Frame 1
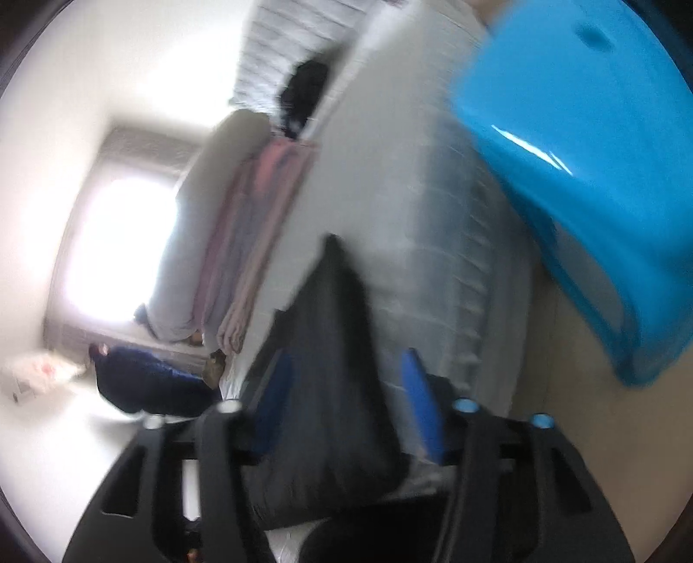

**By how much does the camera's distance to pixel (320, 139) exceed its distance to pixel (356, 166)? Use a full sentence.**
Pixel (320, 139) sits deeper in the scene than pixel (356, 166), by 342 mm.

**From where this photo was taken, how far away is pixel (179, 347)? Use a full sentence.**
Pixel (179, 347) is at a depth of 2340 mm.

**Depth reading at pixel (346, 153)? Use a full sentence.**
The estimated depth of pixel (346, 153) from the camera is 560 mm.

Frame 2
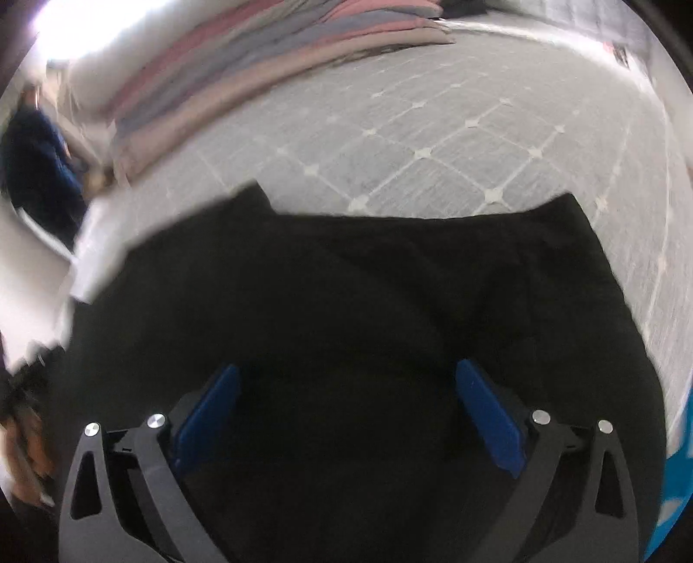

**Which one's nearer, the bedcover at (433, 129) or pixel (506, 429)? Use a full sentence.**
Looking at the bedcover at (433, 129) and pixel (506, 429), what sits nearer the lens is pixel (506, 429).

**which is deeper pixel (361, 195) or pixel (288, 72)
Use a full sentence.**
Of pixel (361, 195) and pixel (288, 72), the more distant from the viewpoint is pixel (288, 72).

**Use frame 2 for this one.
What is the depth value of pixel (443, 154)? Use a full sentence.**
Pixel (443, 154) has a depth from the camera of 220 mm.

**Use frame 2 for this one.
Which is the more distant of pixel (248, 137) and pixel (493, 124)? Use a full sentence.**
Looking at pixel (248, 137) and pixel (493, 124), the one further back is pixel (248, 137).

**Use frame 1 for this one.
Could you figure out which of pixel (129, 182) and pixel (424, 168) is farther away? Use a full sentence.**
Of pixel (129, 182) and pixel (424, 168), the one with the larger depth is pixel (129, 182).

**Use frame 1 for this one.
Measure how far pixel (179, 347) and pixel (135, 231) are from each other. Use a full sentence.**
Going straight from pixel (179, 347) to pixel (135, 231) covers 1369 mm.

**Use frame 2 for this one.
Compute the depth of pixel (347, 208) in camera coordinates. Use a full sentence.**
The camera's distance to pixel (347, 208) comes out to 223 mm.

